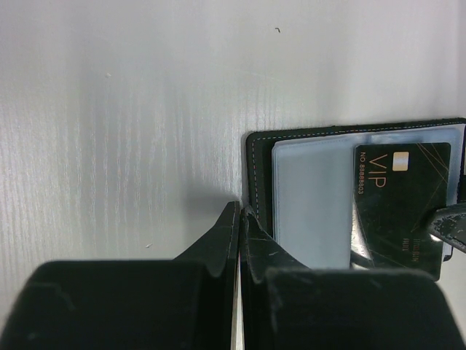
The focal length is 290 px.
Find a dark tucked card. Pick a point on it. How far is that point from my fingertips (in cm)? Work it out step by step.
Where the fingertips would meet: at (238, 212), depth ~ 14.9 cm
Dark tucked card: at (400, 179), depth ~ 16.5 cm
Forward = object depth - fingertip depth = 16.5 - 14.9 = 1.6 cm
Right of the fingertips ~ 9.5 cm
Down from the fingertips ~ -1.7 cm
Straight-line distance = sqrt(forward**2 + right**2 + down**2) = sqrt(1.6**2 + 9.5**2 + (-1.7)**2) = 9.8 cm
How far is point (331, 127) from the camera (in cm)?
15.9
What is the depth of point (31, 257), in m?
0.125
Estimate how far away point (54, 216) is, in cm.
12.4
